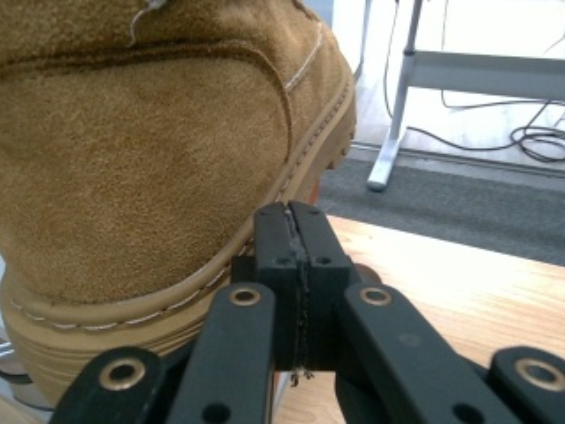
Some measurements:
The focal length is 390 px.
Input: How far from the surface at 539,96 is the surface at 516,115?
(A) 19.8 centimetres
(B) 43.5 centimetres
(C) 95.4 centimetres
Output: (B)
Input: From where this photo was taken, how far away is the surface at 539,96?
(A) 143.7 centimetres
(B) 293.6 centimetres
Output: (A)
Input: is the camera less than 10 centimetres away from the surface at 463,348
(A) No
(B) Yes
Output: (A)
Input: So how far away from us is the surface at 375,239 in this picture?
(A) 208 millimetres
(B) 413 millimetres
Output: (B)
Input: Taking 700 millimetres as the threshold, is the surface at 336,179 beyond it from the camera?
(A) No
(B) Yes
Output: (B)
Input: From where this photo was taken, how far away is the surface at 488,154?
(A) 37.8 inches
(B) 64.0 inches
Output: (B)
